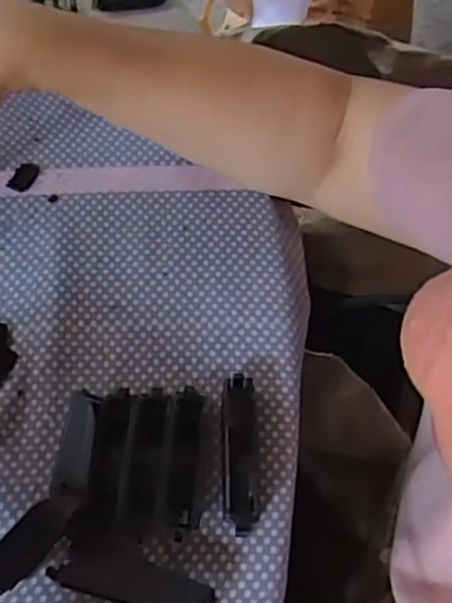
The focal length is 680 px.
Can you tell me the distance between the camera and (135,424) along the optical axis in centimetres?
34.3

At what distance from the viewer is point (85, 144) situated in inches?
16.72

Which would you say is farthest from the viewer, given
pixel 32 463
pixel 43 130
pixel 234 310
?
pixel 43 130

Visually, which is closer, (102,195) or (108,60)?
(108,60)

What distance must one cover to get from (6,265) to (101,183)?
7.5 centimetres

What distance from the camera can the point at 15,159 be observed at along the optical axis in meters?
0.419

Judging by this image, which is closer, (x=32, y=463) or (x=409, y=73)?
(x=32, y=463)

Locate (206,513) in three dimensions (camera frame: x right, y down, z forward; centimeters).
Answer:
(-1.0, 10.4, 33.6)

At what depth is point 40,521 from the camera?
0.301 m

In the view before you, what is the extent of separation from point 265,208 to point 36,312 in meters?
0.147

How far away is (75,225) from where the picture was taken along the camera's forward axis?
39.8 cm

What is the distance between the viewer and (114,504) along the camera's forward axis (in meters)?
0.332

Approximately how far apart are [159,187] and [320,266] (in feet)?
1.002

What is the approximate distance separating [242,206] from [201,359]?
0.330 ft

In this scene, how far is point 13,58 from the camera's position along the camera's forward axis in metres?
0.320

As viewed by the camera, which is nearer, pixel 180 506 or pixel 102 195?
pixel 180 506

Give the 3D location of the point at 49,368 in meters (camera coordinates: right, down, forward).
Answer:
(-0.093, 0.035, 0.359)

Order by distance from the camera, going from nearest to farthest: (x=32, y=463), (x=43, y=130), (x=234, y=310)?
(x=32, y=463)
(x=234, y=310)
(x=43, y=130)

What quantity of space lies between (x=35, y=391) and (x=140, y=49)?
0.186 meters

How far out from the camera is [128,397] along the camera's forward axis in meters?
0.351

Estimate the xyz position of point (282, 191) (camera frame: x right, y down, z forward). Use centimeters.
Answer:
(3.4, -6.6, 41.0)

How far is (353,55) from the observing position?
2.593 feet

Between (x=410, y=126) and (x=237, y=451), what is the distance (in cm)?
19.3
